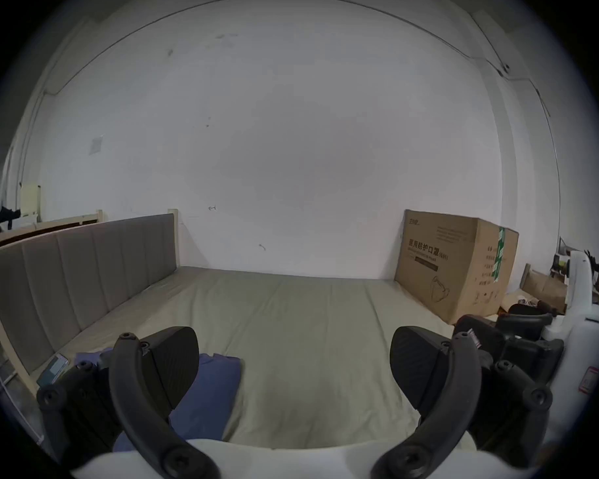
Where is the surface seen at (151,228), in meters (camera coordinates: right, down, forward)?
(-0.776, -0.062, 0.775)

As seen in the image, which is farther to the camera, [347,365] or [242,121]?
[242,121]

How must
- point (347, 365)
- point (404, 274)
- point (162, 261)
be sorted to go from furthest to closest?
point (404, 274) > point (162, 261) > point (347, 365)

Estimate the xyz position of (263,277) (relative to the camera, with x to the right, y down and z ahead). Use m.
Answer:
(-0.210, 0.223, 1.056)

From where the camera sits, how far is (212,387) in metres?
0.317

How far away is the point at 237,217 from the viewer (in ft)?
3.548

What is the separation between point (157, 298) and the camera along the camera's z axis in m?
0.641

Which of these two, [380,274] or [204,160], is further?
[380,274]

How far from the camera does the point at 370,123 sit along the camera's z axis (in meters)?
1.008

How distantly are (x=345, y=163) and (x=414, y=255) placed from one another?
704 mm

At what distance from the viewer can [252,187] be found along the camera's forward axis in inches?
41.60

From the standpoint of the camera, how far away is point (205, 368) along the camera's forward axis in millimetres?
370

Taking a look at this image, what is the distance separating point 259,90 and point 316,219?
3.041 feet

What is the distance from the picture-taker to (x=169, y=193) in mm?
1013

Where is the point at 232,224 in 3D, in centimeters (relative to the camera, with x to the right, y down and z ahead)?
(-40.9, -9.3, 108.6)

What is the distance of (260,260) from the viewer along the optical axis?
1135 millimetres

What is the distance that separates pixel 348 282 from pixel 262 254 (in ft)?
1.819

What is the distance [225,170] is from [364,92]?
3.475 ft

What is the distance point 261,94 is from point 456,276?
1.479 m

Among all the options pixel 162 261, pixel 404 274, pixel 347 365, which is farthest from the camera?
pixel 404 274

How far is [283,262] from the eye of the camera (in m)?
1.144

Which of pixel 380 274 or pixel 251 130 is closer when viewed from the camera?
pixel 251 130

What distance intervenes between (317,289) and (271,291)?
0.803ft
